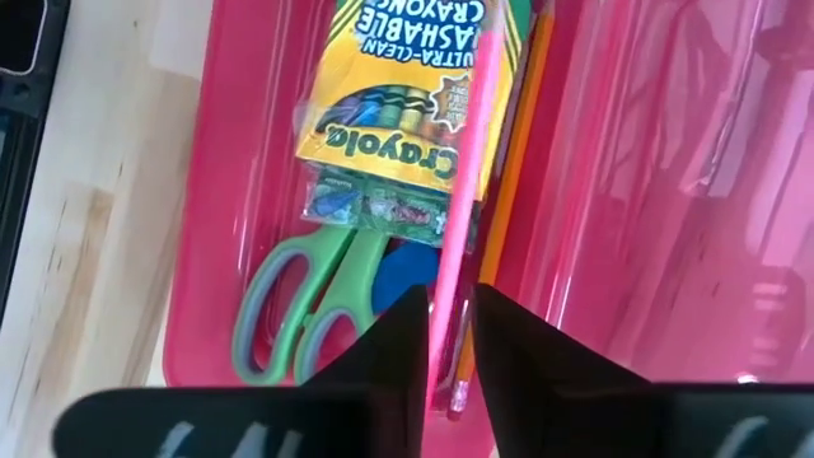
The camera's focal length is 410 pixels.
1. image from the wrist: is it up or down to get on the yellow-green crayon box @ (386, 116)
up
2. I need to line up with the yellow-green crayon box. How far sideways (cm)? Number only. Use signs: + is right.
-2.1
3. After going 10 cm forward, am I still short of the yellow-green crayon box?
no
